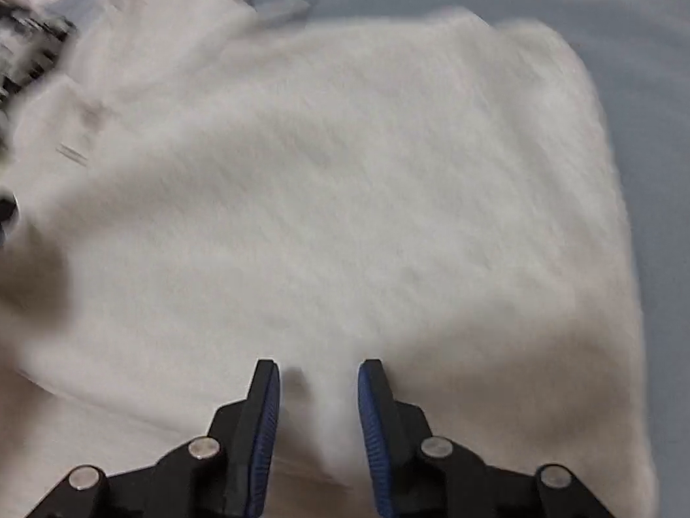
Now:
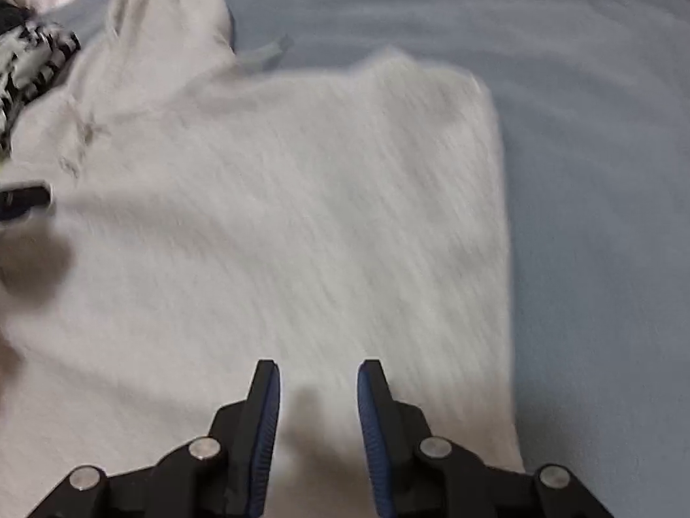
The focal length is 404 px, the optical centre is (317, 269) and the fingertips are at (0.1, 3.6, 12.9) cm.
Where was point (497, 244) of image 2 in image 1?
[615, 218]
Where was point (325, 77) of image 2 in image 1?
[368, 24]
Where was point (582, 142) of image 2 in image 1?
[666, 97]
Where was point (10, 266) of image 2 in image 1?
[17, 284]
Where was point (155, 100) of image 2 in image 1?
[168, 70]
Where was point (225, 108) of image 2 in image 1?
[253, 68]
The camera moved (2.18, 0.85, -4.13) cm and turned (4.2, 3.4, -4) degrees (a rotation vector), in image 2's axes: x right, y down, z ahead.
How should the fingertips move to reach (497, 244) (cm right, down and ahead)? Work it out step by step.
Match in image 1: (615, 218)
Lens distortion: too large to triangulate
Depth by eye ≈ 15.9 cm
Right of the camera ≈ 7.6 cm
Down from the camera ≈ -1.0 cm
From the fingertips = (right, down, depth) - fingertips = (7.6, -1.0, 15.9) - (0.1, 3.6, 12.9) = (7.5, -4.6, 3.0) cm
Between the fingers? no
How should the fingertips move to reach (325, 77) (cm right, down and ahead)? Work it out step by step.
Match in image 1: (368, 24)
Lens distortion: too large to triangulate
Depth by eye ≈ 24.4 cm
Right of the camera ≈ 0.5 cm
Down from the camera ≈ -12.6 cm
From the fingertips = (right, down, depth) - fingertips = (0.5, -12.6, 24.4) - (0.1, 3.6, 12.9) = (0.4, -16.2, 11.5) cm
Between the fingers? no
